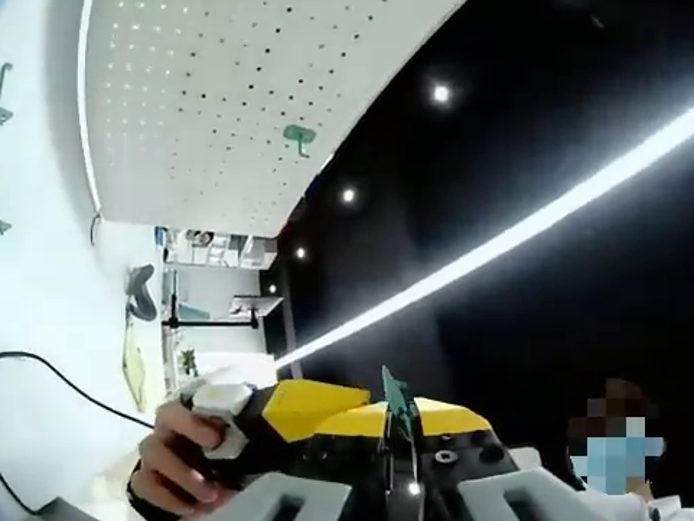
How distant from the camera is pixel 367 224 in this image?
11.628ft

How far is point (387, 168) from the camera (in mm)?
3247

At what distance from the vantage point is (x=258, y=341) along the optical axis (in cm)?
564.4

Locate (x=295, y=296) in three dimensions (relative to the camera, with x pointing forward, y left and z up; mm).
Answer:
(5111, 889, -605)

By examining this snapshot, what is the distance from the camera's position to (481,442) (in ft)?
0.22

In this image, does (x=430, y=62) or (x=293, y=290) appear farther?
(x=293, y=290)

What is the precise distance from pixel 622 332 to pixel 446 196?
184.7cm

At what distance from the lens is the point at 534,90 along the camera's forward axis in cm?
177.2

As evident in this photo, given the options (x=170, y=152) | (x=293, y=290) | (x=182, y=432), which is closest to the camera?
(x=182, y=432)

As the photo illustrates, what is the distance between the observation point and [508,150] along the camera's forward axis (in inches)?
79.70

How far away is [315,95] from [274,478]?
0.36 meters

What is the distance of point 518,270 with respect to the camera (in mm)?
1989

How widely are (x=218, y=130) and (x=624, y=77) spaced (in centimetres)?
241.0

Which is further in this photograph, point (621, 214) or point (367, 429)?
point (621, 214)

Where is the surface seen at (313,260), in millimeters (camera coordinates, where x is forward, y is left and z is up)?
(4607, 504, 0)

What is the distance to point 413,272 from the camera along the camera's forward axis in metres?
2.92

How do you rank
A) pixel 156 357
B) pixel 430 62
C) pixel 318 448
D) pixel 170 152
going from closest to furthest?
pixel 318 448, pixel 170 152, pixel 156 357, pixel 430 62

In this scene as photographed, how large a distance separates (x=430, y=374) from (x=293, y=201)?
2.63 metres

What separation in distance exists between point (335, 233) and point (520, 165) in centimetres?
263.6

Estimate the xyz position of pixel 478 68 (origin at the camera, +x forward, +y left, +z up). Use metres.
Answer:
(2.184, -1.119, 1.764)

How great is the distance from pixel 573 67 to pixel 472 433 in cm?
259.5

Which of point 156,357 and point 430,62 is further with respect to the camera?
point 430,62

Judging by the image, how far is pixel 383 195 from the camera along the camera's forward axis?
3.30 metres
